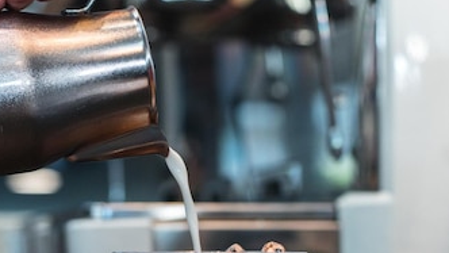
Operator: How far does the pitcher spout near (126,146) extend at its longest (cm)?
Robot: 5.0 centimeters end to end.
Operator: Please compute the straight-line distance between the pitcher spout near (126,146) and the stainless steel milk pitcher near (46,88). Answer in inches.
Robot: Around 2.3 inches, point to point.
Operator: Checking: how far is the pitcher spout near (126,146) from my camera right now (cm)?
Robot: About 78.9 centimeters.
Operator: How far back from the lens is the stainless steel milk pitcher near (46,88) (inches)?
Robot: Estimated at 29.6 inches.
